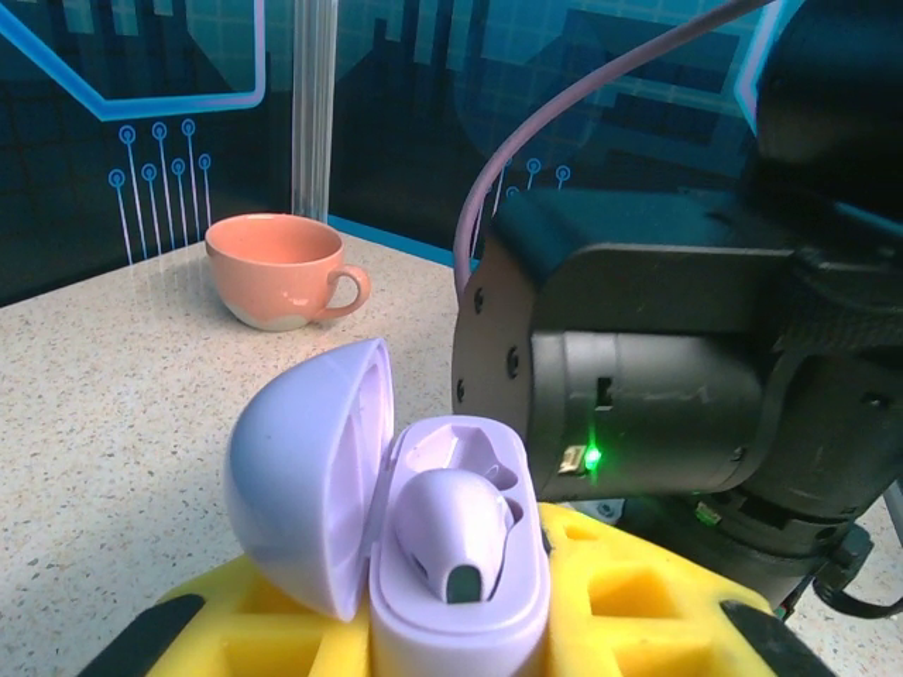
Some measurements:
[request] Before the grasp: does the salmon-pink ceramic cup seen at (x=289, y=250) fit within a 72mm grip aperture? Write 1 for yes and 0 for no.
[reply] 0
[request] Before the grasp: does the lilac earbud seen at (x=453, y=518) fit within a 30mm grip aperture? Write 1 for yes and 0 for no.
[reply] 1
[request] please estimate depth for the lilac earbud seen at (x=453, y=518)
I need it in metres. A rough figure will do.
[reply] 0.06m.
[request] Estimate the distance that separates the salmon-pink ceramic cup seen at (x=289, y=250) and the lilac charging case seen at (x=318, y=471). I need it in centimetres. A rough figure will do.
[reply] 50cm.
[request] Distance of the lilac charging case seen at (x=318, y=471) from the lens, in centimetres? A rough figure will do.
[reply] 6cm.
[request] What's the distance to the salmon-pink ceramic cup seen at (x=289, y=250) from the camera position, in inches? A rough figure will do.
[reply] 21in.
